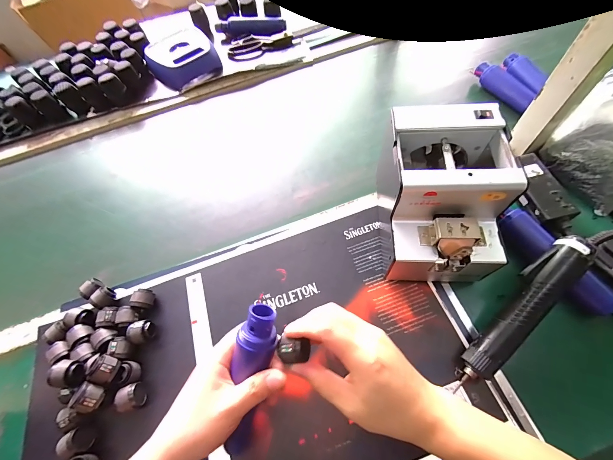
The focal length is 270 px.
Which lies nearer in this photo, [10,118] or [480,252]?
[480,252]

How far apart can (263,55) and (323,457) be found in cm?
81.3

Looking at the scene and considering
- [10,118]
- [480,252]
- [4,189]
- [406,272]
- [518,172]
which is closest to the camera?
[518,172]

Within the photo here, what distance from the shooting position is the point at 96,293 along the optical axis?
391 millimetres

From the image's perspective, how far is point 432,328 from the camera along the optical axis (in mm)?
350

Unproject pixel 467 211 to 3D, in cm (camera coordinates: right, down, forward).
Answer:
(19.2, -2.2, 32.3)

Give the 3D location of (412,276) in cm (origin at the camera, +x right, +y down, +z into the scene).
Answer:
(15.0, 6.5, 38.2)

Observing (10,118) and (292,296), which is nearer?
(292,296)

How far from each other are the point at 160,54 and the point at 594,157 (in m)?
0.898

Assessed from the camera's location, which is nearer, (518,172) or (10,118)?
(518,172)

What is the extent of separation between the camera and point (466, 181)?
0.281 metres

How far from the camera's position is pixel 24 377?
0.374 metres

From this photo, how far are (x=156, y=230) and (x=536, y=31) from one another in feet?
2.975

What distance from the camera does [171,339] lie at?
1.236 feet

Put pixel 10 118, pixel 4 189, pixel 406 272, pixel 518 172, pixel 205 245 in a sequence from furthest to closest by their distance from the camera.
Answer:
pixel 10 118, pixel 4 189, pixel 205 245, pixel 406 272, pixel 518 172

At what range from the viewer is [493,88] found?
1.753 ft

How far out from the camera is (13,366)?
1.253 ft

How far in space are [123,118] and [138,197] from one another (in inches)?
9.15

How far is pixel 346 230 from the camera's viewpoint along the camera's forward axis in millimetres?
425

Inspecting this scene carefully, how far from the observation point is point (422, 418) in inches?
9.01

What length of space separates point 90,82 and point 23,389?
0.611 metres

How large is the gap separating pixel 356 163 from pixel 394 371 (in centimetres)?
35.8

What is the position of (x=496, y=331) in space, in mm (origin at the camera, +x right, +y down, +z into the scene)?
(218, 117, 311)
